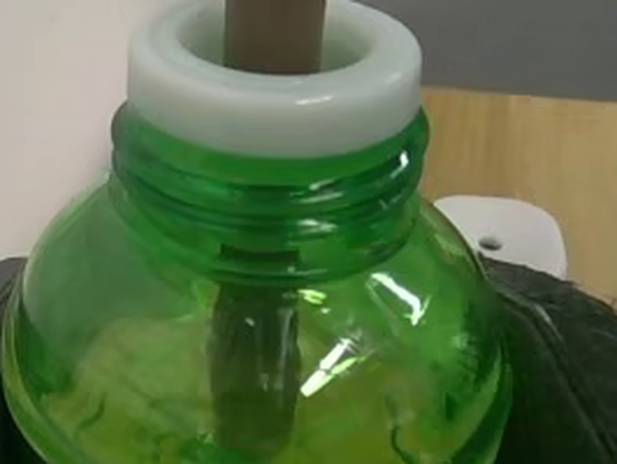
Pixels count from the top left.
[request] The spot at (571, 184) further away than the spot at (330, 432)?
[reply] Yes.
[request] what is distance of the spot at (260, 233) to the camera
Use a full sentence.
[reply] The estimated depth of the spot at (260, 233) from the camera is 6.5 centimeters.
[request] At what distance from the camera does the spot at (574, 411) appear? Use a full sentence.
[reply] The camera is separated from the spot at (574, 411) by 7.0 centimeters.
